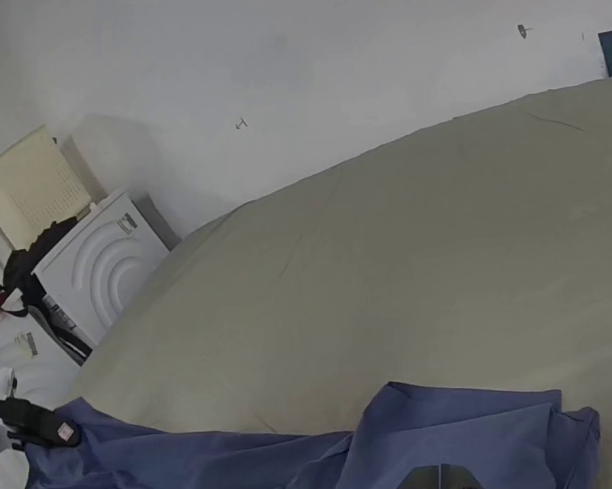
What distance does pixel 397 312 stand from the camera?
44.2cm

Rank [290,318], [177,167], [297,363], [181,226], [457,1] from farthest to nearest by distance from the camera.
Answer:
[181,226] → [177,167] → [457,1] → [290,318] → [297,363]

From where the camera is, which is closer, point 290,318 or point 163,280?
point 290,318

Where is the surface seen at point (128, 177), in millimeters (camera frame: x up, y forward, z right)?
(324, 1731, -840)

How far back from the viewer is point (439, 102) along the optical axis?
1.10 metres

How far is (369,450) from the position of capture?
0.892 feet

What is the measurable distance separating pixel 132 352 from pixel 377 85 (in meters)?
1.01

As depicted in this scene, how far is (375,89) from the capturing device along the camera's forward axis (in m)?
1.16

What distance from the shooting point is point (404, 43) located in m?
1.05

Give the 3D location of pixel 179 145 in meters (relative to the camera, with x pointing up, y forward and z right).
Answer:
(0.403, 1.534, -0.526)

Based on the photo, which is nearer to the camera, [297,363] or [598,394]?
[598,394]

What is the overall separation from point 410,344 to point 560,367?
0.535 feet

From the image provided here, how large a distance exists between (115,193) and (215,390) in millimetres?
1295

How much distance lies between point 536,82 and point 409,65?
0.38 metres

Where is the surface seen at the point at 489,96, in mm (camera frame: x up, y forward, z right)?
(468, 1030, 516)

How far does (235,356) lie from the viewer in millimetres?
575

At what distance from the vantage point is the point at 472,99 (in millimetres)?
1056

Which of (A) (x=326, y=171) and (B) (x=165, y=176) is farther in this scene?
(B) (x=165, y=176)

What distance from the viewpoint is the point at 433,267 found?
471 millimetres

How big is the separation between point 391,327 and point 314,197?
634mm

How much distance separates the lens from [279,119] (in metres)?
1.33

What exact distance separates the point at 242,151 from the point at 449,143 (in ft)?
2.78

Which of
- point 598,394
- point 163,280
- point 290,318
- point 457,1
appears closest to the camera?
point 598,394
